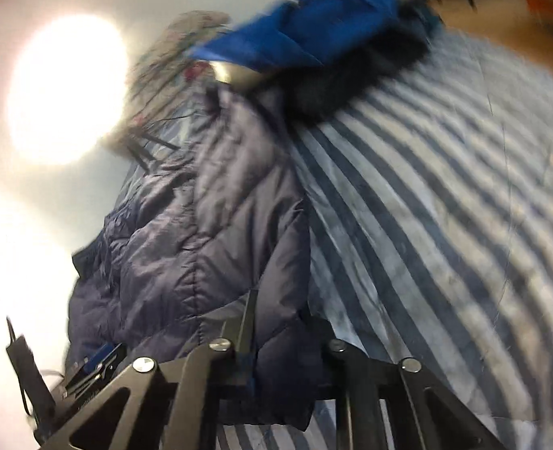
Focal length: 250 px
Prompt: If you measured straight from the point at (x=385, y=44) to the point at (x=404, y=141) with a ruler, what would you get? Measure in metres.
Response: 0.131

Prompt: If you measured straight from the point at (x=327, y=203) to the point at (x=203, y=358) with a ruler, what would you get? Measure in metres.
Response: 0.143

Prompt: If you measured straight from the point at (x=284, y=64) to the point at (x=335, y=201) with a ruler, what would you get? Measure in metres.
Response: 0.150

Prompt: What's the distance to the point at (x=284, y=64) from the camera position? Measure in metres.
Response: 0.214

